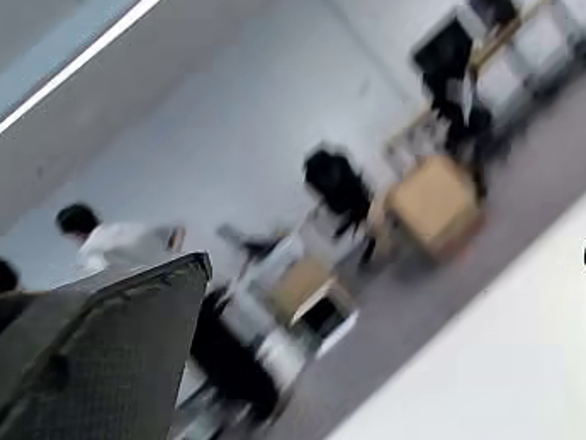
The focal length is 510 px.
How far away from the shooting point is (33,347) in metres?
0.064

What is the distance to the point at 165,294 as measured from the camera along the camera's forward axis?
0.283ft

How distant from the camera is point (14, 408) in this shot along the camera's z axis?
0.188 feet

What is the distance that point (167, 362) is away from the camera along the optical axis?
0.086 meters

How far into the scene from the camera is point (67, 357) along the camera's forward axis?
0.211 ft

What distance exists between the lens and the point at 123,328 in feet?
0.243
